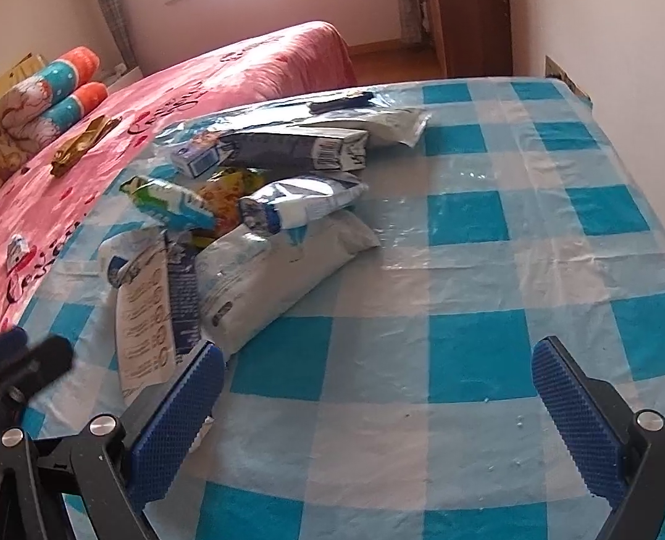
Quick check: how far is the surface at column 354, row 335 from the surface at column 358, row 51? 2.708m
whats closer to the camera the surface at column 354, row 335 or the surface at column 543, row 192 The surface at column 354, row 335
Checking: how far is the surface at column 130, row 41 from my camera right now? 2.487m
